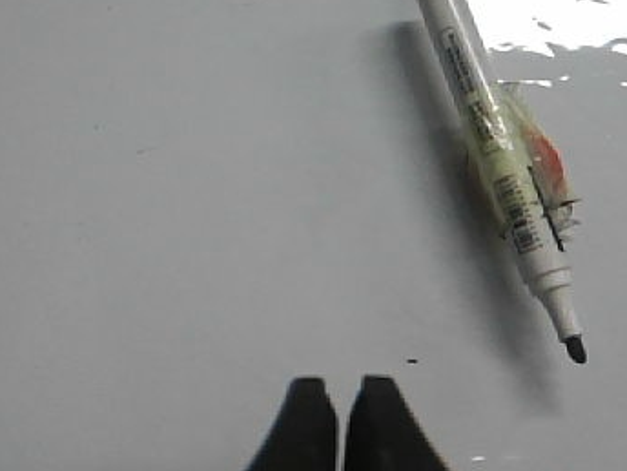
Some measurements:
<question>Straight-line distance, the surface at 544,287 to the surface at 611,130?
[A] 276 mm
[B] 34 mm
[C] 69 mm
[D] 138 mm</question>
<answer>C</answer>
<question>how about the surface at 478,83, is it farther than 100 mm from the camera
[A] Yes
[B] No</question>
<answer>A</answer>
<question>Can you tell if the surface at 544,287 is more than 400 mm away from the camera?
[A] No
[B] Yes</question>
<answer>A</answer>
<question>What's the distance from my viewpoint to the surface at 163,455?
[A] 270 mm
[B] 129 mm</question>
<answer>A</answer>
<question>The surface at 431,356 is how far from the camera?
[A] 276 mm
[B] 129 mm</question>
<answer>A</answer>
